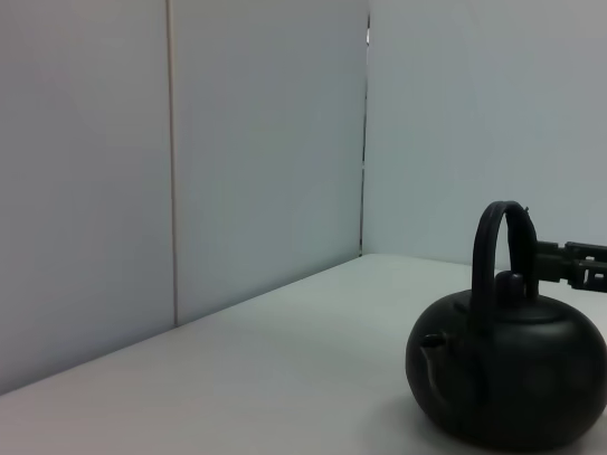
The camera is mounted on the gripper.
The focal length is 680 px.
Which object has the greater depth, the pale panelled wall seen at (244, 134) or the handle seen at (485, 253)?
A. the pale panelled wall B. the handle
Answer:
A. the pale panelled wall
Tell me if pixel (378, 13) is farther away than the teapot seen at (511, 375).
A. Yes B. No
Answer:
A. Yes
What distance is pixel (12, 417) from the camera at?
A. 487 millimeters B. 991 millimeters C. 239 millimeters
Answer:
A. 487 millimeters
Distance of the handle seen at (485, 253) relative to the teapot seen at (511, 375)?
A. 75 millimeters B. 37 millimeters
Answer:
A. 75 millimeters
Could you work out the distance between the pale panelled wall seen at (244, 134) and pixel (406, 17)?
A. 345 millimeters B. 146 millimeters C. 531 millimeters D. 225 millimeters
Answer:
A. 345 millimeters
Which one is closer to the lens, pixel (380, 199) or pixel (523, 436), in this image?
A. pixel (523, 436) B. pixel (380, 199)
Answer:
A. pixel (523, 436)
